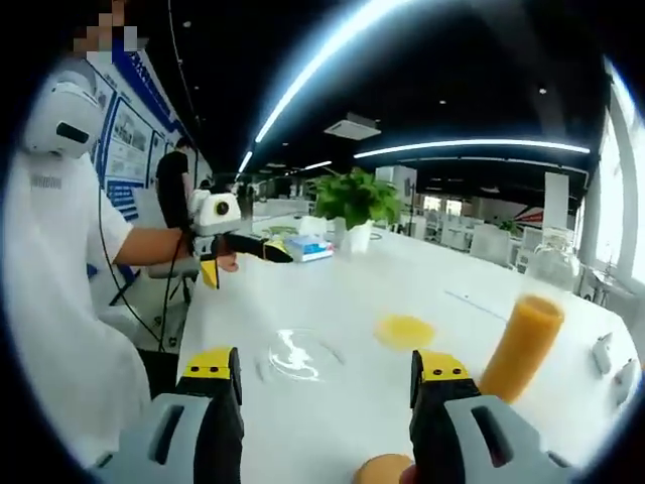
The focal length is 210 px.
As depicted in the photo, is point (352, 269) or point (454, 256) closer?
point (352, 269)

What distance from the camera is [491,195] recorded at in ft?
12.741

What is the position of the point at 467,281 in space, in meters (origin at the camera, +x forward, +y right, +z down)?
(0.574, 0.425, 0.104)

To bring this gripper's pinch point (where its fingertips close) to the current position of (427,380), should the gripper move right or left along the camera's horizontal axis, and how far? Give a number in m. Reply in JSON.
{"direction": "right", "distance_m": 0.029}

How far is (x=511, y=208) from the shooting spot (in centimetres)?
349.6

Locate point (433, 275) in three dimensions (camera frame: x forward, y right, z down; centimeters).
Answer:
(61.1, 31.7, 8.4)

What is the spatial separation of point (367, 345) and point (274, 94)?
384.4 centimetres

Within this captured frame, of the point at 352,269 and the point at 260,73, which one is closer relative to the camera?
the point at 352,269

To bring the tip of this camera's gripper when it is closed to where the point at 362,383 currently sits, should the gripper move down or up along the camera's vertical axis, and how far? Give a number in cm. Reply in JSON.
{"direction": "down", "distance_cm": 9.7}

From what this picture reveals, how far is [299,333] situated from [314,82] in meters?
3.342

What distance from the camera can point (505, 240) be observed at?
1776 mm

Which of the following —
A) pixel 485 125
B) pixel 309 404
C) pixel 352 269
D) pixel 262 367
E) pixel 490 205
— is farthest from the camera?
pixel 490 205

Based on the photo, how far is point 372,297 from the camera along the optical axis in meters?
0.437

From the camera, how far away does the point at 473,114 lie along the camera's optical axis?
2365 mm

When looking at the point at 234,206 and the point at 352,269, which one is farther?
the point at 352,269

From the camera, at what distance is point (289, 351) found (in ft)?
0.821

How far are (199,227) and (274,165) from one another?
6038mm

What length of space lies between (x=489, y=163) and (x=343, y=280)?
5.418 meters

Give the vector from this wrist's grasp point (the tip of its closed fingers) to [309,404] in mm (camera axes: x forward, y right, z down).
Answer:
(42, -33, 99)

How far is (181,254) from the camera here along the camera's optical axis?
1.092 ft

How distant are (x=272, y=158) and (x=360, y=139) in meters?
2.554

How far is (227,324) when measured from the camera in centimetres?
28.4

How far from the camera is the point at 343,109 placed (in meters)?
3.282

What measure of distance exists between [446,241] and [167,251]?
4.811m

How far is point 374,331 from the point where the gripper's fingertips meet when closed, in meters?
0.210

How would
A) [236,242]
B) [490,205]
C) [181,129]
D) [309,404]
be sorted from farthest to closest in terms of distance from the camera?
[490,205] → [181,129] → [236,242] → [309,404]

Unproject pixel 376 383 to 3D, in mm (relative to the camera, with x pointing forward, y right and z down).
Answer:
(205, 50, 154)
